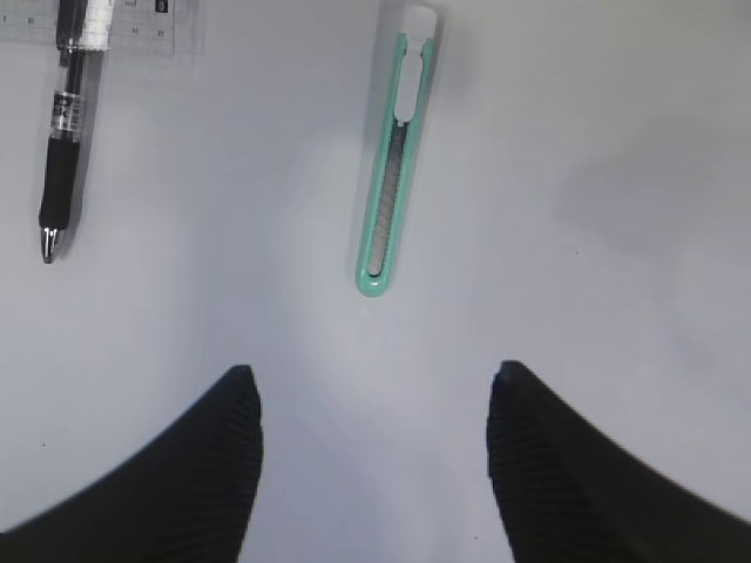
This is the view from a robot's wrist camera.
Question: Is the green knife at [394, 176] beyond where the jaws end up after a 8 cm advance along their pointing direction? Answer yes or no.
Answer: Yes.

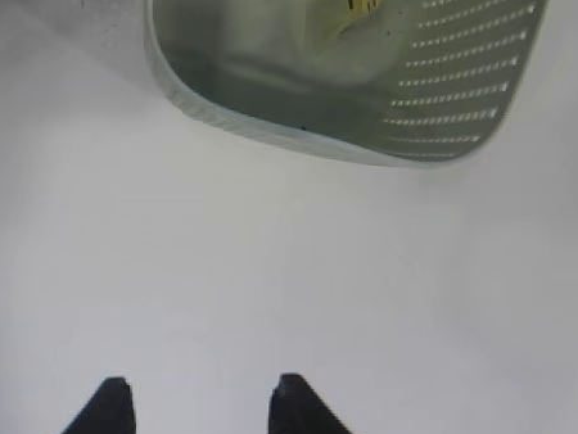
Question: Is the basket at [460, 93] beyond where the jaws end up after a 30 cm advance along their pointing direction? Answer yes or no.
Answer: No.

